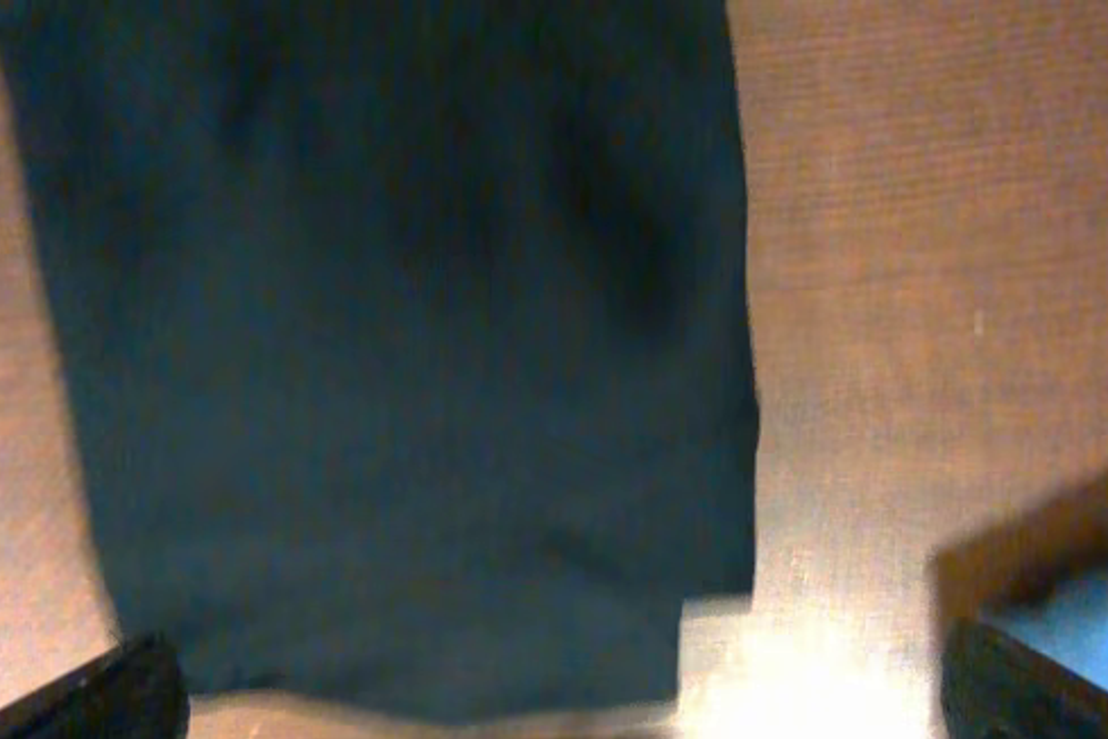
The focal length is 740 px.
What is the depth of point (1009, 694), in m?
0.079
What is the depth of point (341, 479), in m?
0.183
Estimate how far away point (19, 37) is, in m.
0.175
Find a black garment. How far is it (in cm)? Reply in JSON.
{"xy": [390, 202], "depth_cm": 17.3}
